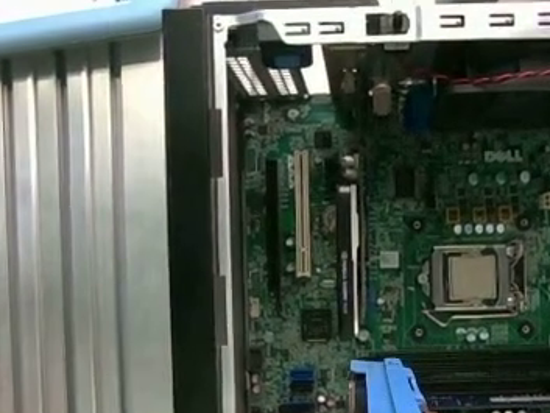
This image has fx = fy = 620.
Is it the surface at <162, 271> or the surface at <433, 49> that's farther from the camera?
The surface at <162, 271> is the more distant one.
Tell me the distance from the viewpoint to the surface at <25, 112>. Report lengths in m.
Somewhere near 0.482 metres.
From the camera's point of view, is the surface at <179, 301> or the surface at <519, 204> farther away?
The surface at <519, 204> is deeper.
